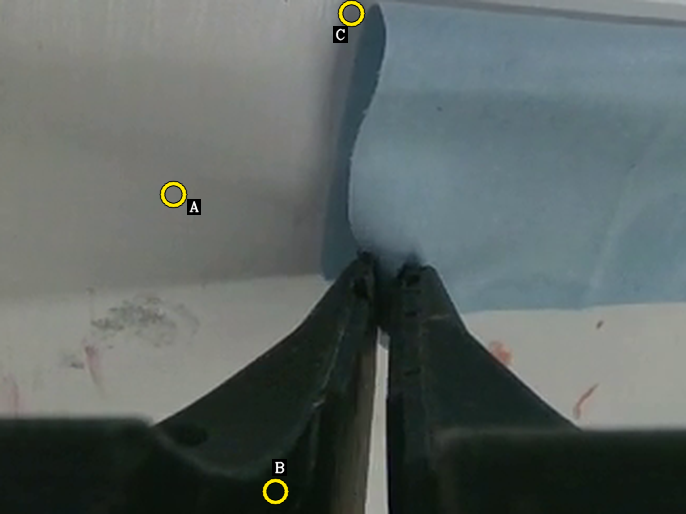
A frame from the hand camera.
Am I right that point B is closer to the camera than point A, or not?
Yes.
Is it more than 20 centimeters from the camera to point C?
No.
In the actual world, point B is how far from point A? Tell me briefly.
The distance from point B to point A is 10.1 centimeters.
